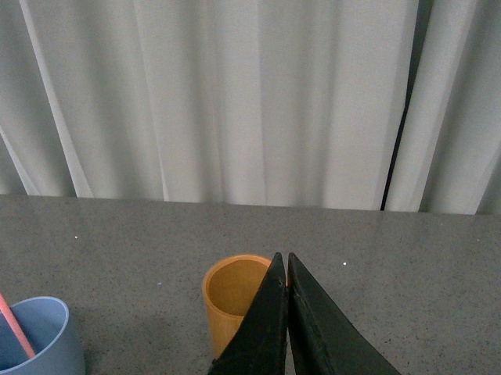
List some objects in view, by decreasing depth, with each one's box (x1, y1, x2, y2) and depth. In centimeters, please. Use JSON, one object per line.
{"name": "white curtain", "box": [0, 0, 501, 213], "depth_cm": 52.1}
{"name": "orange cup", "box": [202, 254, 271, 359], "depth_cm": 31.9}
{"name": "blue cup", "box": [0, 297, 85, 375], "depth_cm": 31.0}
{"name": "pink straw", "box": [0, 293, 35, 359], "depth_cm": 27.6}

